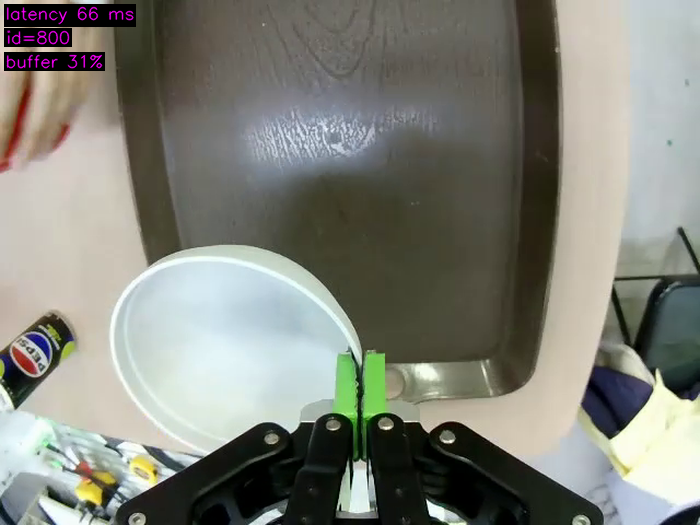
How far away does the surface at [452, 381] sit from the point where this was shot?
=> Around 30.0 centimeters.
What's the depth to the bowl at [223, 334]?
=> The bowl at [223, 334] sits about 17.2 centimeters away.
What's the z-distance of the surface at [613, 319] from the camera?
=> The camera is 100.5 centimeters from the surface at [613, 319].
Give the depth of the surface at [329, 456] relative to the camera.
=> Depth: 9.1 centimeters.
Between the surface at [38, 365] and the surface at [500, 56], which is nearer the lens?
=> the surface at [500, 56]
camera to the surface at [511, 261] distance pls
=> Maybe 27.1 centimeters.
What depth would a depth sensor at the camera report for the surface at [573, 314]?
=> The camera is 28.5 centimeters from the surface at [573, 314].
